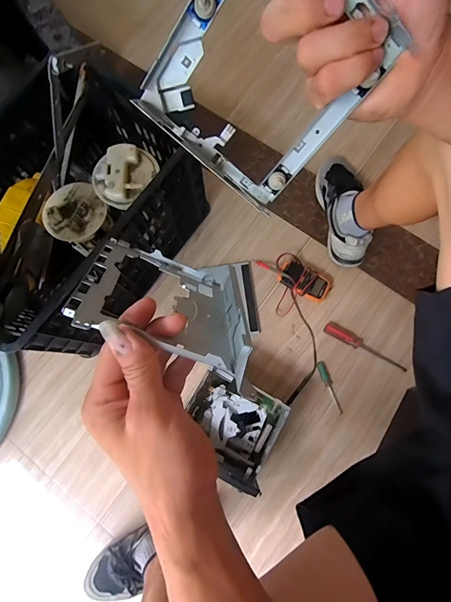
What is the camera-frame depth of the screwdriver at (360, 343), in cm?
74.3
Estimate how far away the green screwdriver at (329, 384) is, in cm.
72.7
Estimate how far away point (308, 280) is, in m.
0.76
